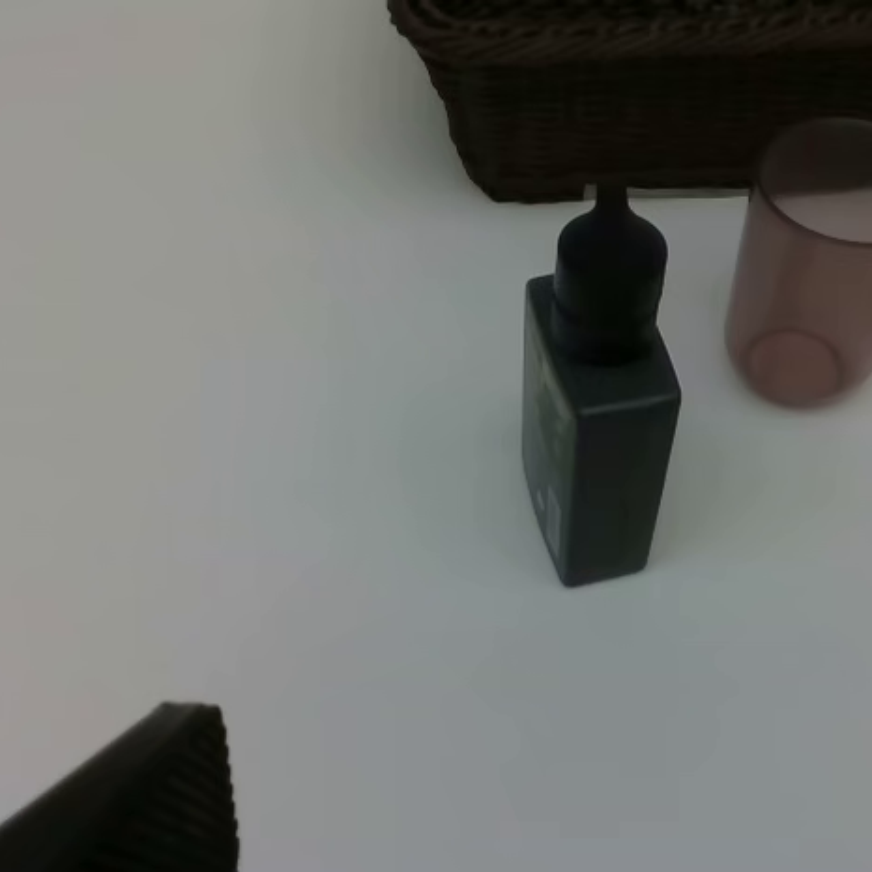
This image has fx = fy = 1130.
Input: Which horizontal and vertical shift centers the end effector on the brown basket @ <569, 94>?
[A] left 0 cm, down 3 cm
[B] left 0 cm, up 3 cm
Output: B
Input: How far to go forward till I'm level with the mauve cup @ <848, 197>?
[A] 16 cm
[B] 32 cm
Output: B
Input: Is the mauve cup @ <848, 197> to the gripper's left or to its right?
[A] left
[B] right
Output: B
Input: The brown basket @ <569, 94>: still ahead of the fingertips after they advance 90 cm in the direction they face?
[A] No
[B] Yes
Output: A
